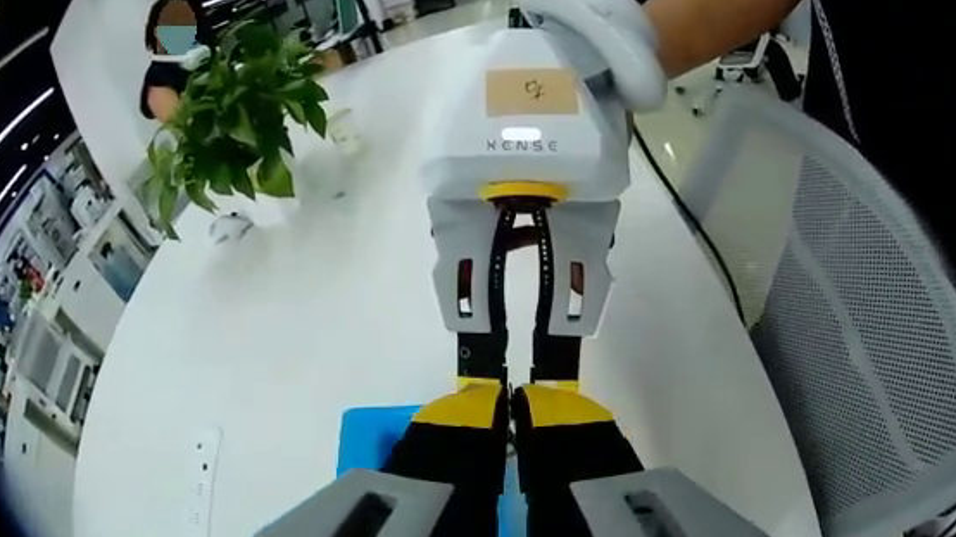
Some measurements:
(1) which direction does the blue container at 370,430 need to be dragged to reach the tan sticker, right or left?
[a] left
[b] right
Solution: [b]
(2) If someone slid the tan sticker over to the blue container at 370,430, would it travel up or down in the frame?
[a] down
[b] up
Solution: [a]
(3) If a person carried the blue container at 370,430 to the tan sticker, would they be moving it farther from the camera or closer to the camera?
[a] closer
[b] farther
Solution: [a]
